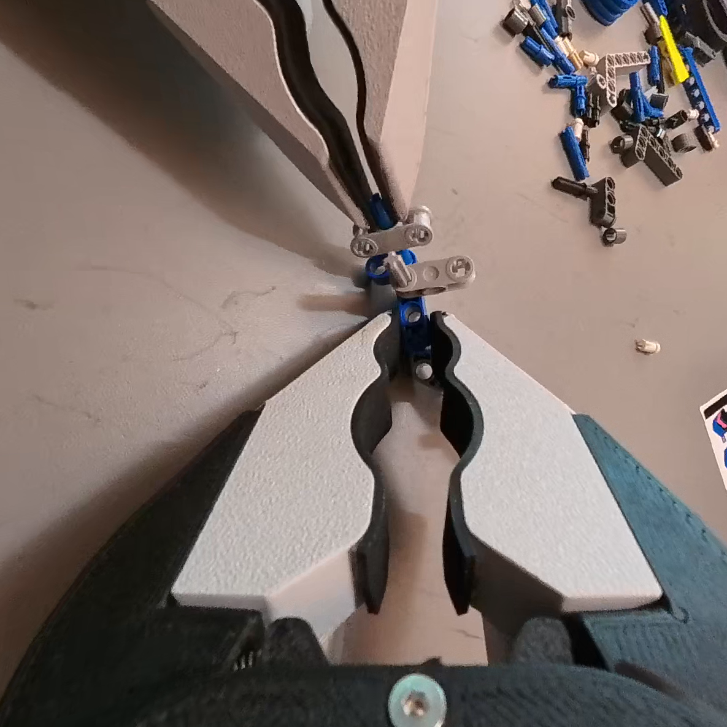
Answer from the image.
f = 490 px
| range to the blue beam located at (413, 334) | 142 mm |
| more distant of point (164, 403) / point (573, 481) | point (164, 403) |
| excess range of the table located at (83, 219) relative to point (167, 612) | 57 mm |
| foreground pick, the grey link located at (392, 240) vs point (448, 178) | the grey link located at (392, 240) |
